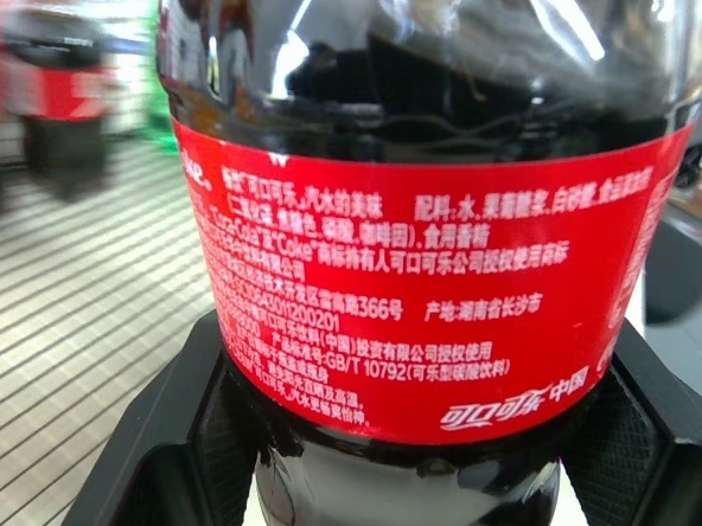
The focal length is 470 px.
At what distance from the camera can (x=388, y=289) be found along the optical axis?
0.05m

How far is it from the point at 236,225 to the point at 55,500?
8.82 inches

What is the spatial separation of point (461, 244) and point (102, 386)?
10.35 inches

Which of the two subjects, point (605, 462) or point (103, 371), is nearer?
point (605, 462)

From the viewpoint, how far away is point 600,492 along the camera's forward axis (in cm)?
6.7

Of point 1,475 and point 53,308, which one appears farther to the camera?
point 53,308

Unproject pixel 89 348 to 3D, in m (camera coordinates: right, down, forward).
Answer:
(-0.152, 0.050, 0.272)

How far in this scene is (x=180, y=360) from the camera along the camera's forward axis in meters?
0.07

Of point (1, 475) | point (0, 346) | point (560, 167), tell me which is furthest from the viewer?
point (0, 346)

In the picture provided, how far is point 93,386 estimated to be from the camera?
0.834 ft

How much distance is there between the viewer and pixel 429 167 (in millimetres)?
46

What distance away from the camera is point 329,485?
2.47 inches

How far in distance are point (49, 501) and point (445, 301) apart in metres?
0.24

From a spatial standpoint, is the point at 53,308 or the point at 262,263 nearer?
the point at 262,263

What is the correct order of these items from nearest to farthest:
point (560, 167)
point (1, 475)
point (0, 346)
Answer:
1. point (560, 167)
2. point (1, 475)
3. point (0, 346)

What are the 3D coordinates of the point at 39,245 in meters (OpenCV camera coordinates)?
(-0.215, -0.012, 0.322)

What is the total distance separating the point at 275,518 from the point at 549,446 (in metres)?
0.04

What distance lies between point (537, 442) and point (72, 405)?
10.00 inches

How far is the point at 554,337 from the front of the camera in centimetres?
5.4

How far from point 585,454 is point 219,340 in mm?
59

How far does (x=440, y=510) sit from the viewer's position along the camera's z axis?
6.3 cm

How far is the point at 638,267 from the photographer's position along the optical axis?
58 mm

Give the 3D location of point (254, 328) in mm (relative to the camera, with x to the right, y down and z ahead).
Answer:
(-12, 8, 58)
